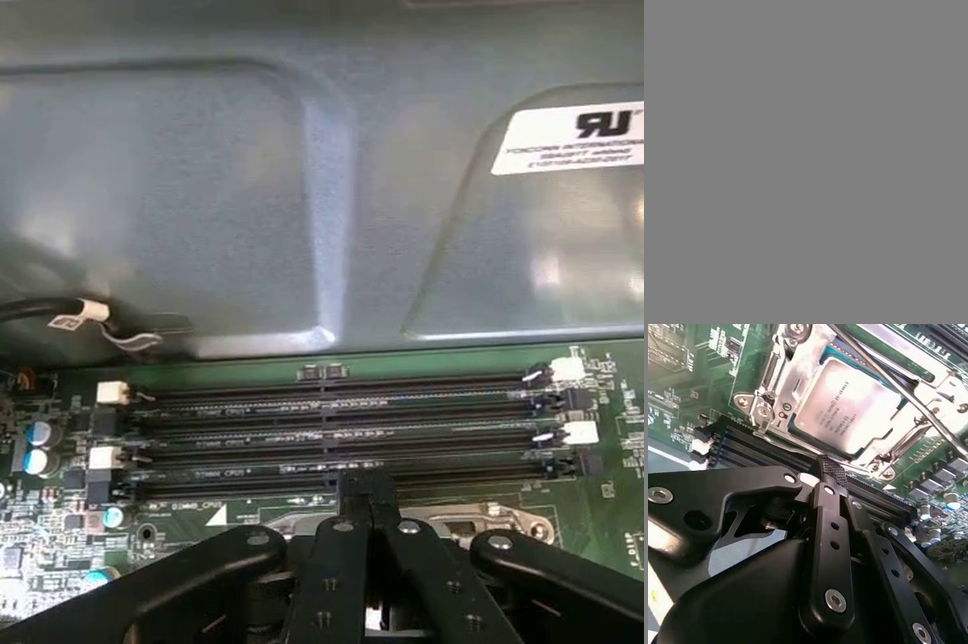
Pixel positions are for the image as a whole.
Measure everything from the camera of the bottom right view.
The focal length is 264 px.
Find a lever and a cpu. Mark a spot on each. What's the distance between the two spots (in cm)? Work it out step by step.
Lever: at (938, 424), depth ≈ 12.1 cm
Cpu: at (841, 408), depth ≈ 12.5 cm
Offset in the image plane ≈ 4.5 cm
Depth offset = 12.5 - 12.1 = 0.4 cm
Distance = √(offset in the image plane² + depth offset²) = √(4.5² + 0.4²) = 4.5 cm
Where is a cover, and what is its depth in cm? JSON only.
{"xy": [805, 363], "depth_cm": 11.2}
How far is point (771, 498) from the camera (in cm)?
10.4
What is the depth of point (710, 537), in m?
0.068
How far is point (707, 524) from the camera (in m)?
0.071
